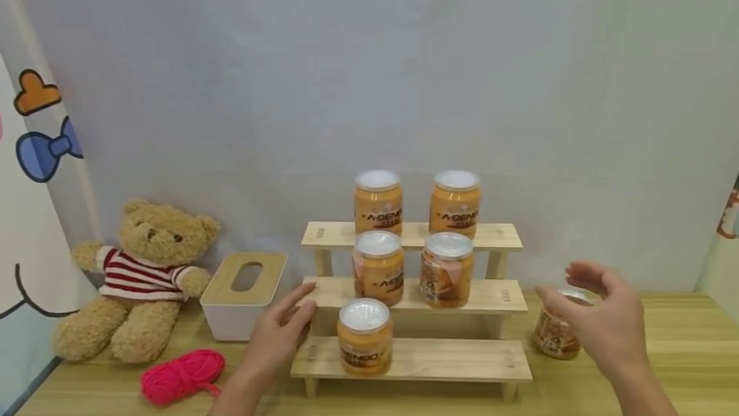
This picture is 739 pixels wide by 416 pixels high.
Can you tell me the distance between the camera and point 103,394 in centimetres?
56.9

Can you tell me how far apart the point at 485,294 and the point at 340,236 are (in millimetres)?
217

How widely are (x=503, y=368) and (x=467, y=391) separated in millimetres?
64

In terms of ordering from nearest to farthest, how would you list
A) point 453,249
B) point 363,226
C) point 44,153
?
point 453,249, point 363,226, point 44,153

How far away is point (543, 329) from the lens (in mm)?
604

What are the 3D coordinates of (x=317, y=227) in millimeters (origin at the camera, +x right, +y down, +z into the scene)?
(-74, 32, 635)

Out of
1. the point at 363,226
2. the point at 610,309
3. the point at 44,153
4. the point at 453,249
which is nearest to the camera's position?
the point at 610,309

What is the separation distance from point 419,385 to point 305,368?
0.150 m

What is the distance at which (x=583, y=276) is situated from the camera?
49.5 centimetres

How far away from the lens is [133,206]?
704mm

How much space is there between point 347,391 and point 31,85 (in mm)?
624

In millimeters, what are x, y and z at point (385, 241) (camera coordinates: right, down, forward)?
(20, 46, 539)

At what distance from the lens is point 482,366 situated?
530 millimetres

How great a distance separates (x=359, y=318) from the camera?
0.493 m

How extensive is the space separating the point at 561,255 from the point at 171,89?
2.208 ft

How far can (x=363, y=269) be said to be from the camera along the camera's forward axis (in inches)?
21.06

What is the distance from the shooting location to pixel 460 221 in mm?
567

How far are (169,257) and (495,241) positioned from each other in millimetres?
485

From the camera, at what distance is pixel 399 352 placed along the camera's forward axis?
55.4 cm

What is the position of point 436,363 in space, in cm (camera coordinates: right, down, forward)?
(8.4, 21.5, 53.6)

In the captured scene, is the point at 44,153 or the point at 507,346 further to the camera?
the point at 44,153

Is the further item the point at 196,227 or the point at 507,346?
the point at 196,227

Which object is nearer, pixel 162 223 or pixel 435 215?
pixel 435 215
